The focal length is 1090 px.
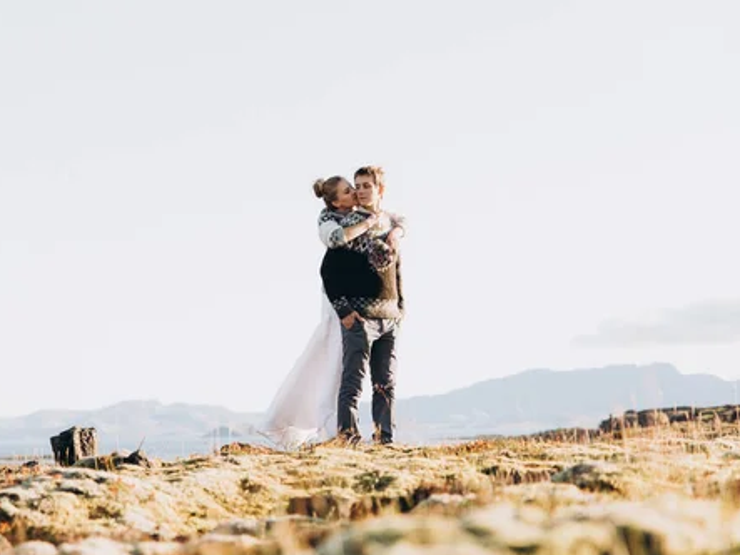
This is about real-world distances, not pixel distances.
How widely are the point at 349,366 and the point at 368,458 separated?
2.60 m

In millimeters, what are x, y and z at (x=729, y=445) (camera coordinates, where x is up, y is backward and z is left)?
(-2122, -13933, -4536)

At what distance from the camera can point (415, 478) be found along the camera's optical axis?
10.4 m

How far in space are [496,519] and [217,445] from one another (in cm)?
1180

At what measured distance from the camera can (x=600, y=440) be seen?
16366 mm

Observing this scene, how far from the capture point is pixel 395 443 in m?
15.3

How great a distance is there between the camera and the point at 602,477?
9.08 metres

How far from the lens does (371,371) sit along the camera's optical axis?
15.7 meters

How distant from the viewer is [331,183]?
14.9m

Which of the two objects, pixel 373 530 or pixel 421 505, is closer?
pixel 373 530

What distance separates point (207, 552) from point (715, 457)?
8.56 metres

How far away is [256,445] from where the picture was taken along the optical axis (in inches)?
644

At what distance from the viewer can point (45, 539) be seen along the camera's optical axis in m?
8.79

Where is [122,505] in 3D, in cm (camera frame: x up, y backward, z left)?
(-198, -943, 215)

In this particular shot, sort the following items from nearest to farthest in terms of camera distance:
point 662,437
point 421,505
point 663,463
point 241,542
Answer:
point 241,542, point 421,505, point 663,463, point 662,437

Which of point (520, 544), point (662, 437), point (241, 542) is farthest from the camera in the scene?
point (662, 437)

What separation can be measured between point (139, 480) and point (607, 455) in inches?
200

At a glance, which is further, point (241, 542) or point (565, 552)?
point (241, 542)

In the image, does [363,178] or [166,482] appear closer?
[166,482]

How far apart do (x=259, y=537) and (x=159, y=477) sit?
4749 millimetres

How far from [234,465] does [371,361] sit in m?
4.27

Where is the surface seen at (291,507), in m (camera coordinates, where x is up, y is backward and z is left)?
(-1.98, -9.41, 0.68)

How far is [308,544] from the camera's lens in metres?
5.77
